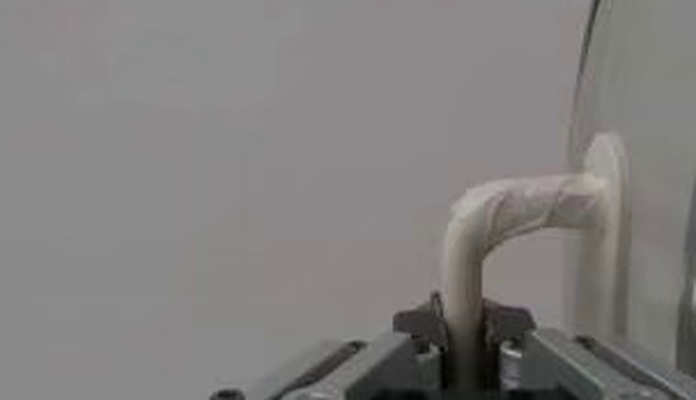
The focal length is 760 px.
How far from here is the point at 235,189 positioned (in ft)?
1.77

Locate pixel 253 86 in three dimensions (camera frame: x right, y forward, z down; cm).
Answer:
(-6.5, 53.7, -8.1)

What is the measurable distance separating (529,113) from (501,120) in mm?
20

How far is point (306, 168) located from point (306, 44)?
8.8 centimetres

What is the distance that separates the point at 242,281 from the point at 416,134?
0.16 meters

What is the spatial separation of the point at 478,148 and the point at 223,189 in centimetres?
18.1

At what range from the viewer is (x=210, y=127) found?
21.22 inches

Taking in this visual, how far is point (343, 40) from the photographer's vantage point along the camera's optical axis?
0.53 meters

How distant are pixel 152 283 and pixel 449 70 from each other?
0.833 feet

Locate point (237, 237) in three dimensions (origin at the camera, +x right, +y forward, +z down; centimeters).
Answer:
(-7.5, 53.9, 2.5)

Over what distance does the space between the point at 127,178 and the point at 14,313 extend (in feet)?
0.39

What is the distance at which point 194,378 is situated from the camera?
21.30 inches

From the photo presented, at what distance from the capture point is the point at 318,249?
53.6cm

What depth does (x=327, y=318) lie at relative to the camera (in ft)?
1.76

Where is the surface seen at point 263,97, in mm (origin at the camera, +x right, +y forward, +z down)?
(-59, 537, -73)

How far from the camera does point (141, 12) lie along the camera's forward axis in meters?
0.54

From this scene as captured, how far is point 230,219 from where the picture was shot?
1.768ft

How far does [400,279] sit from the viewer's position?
532 millimetres
